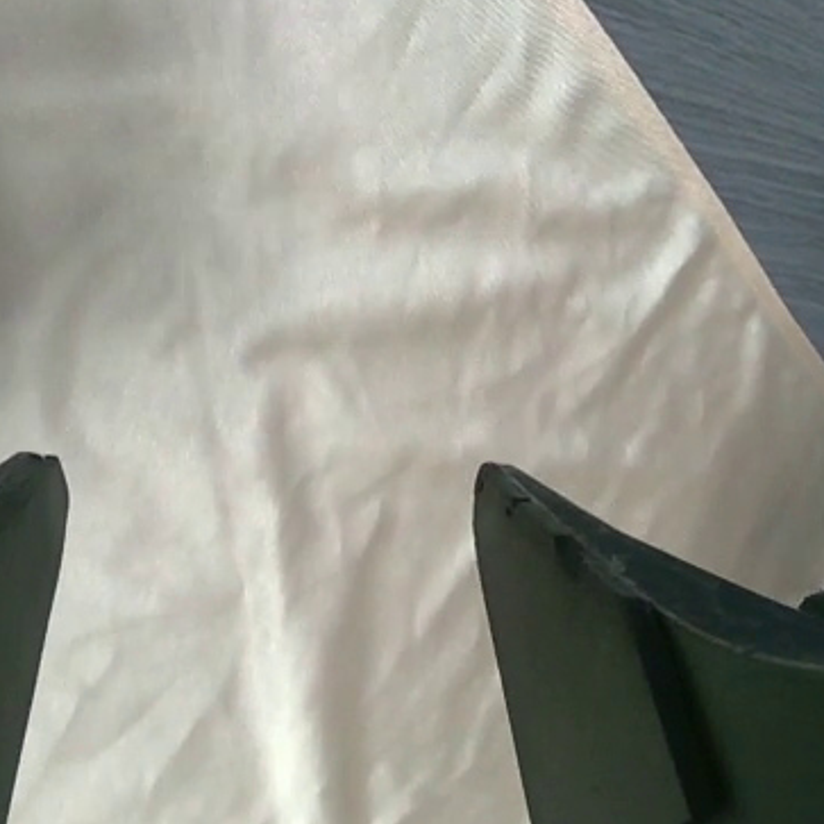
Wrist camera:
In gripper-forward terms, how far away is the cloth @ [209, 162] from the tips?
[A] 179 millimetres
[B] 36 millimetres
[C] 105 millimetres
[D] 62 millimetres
D
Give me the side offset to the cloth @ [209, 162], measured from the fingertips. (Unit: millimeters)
left by 11 millimetres
